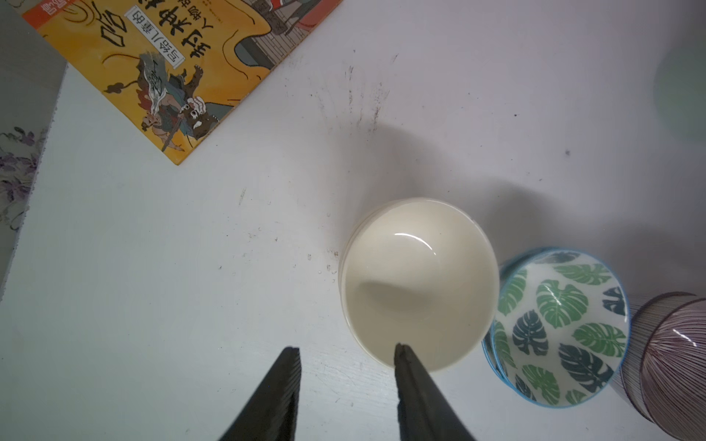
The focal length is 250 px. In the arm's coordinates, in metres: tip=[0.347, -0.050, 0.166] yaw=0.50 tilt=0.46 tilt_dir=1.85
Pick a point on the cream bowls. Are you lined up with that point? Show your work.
Cream bowls: pixel (416, 283)
Going straight down, the gripper lands at: (332, 267)
Offset right in the image ≈ 0.073 m
Offset up in the image ≈ -0.007 m
Image right, in the arm's axes = (cos(yaw), sin(yaw)) = (cos(0.50), sin(0.50)) = (0.878, 0.479)
Image up, in the arm's axes = (-sin(yaw), cos(yaw)) = (-0.479, 0.878)
Move = offset right × image right + offset up × image up = 0.073 × (0.878, 0.479) + (-0.007) × (-0.479, 0.878) = (0.067, 0.029) m
New position = tip + move = (0.347, -0.050) + (0.067, 0.029) = (0.414, -0.021) m
Distance to move = √(0.067² + 0.029²) = 0.073 m
Lined up (within 0.02 m)? 0.073 ≥ 0.02, so no
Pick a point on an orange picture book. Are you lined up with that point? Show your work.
Orange picture book: pixel (171, 68)
Going straight down, the gripper lands at: (332, 267)
Offset right in the image ≈ -0.149 m
Offset up in the image ≈ 0.180 m
Image right, in the arm's axes = (cos(yaw), sin(yaw)) = (cos(0.50), sin(0.50)) = (0.878, 0.479)
Image up, in the arm's axes = (-sin(yaw), cos(yaw)) = (-0.479, 0.878)
Move = offset right × image right + offset up × image up = -0.149 × (0.878, 0.479) + 0.180 × (-0.479, 0.878) = (-0.217, 0.087) m
New position = tip + move = (0.347, -0.050) + (-0.217, 0.087) = (0.130, 0.037) m
Distance to move = √((-0.217)² + 0.087²) = 0.234 m
Lined up (within 0.02 m)? 0.234 ≥ 0.02, so no
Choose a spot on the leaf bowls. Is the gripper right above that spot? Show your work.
Leaf bowls: pixel (561, 325)
Going straight down, the gripper lands at: (332, 267)
Offset right in the image ≈ 0.218 m
Offset up in the image ≈ -0.051 m
Image right, in the arm's axes = (cos(yaw), sin(yaw)) = (cos(0.50), sin(0.50)) = (0.878, 0.479)
Image up, in the arm's axes = (-sin(yaw), cos(yaw)) = (-0.479, 0.878)
Move = offset right × image right + offset up × image up = 0.218 × (0.878, 0.479) + (-0.051) × (-0.479, 0.878) = (0.216, 0.060) m
New position = tip + move = (0.347, -0.050) + (0.216, 0.060) = (0.563, 0.010) m
Distance to move = √(0.216² + 0.060²) = 0.224 m
Lined up (within 0.02 m)? 0.224 ≥ 0.02, so no
